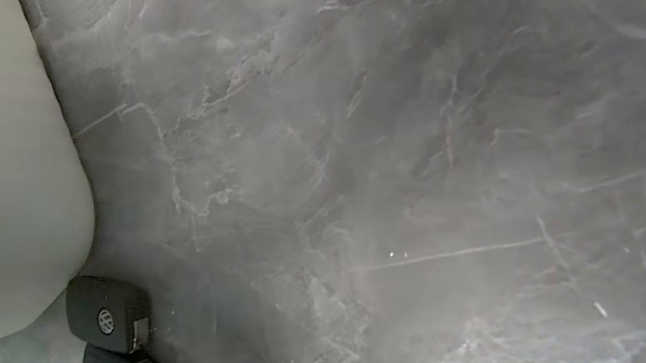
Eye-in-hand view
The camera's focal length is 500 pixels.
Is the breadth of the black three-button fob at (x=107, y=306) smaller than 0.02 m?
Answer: No.
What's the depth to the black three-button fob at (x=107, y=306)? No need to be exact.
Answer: Approximately 10 in.
